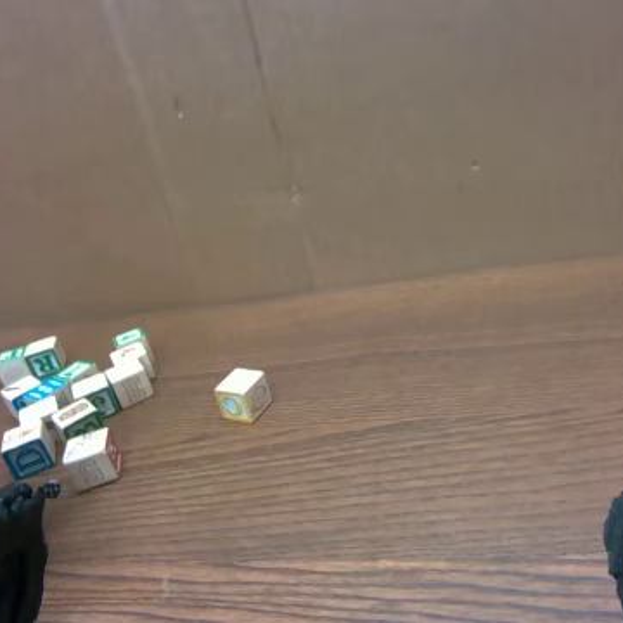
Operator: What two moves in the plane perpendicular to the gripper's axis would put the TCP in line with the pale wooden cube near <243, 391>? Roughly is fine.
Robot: left by 8 cm, down by 17 cm
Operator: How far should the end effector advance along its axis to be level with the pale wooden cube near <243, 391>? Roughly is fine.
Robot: about 30 cm
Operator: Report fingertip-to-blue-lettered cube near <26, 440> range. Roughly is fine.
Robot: about 42 cm
